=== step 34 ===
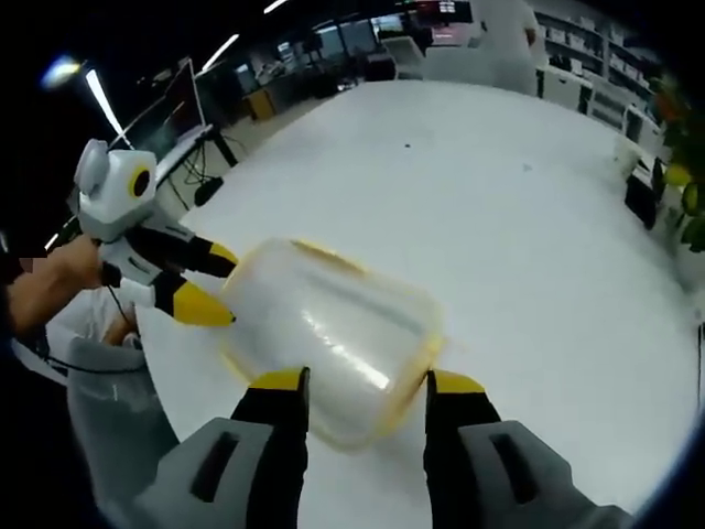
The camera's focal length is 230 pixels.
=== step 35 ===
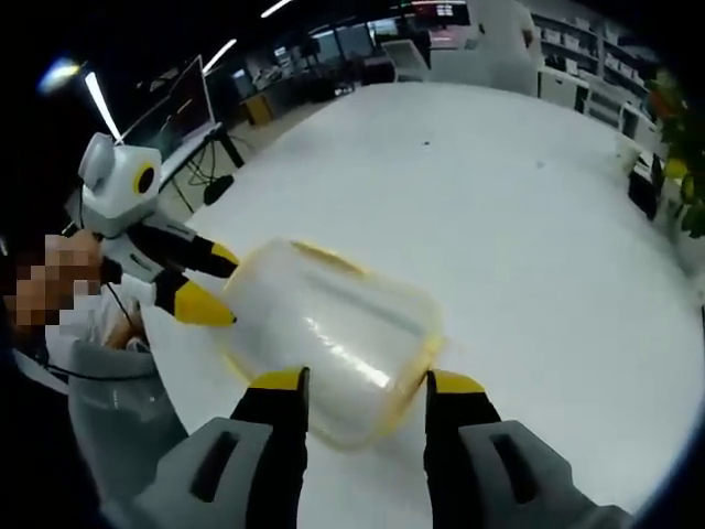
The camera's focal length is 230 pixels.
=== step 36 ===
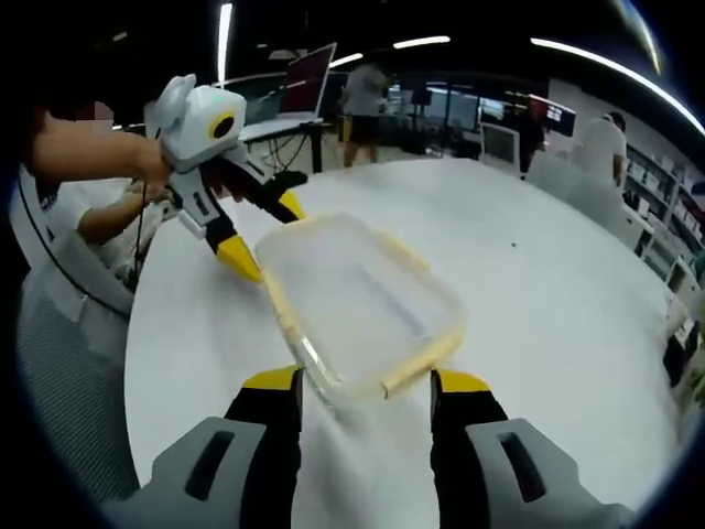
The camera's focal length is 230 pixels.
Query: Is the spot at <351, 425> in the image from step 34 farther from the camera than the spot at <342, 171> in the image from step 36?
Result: No.
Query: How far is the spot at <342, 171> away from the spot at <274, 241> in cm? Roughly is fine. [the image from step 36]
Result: 47 cm.
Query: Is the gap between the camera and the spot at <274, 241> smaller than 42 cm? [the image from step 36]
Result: Yes.
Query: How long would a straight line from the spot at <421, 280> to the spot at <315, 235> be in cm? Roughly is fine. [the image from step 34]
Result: 15 cm.
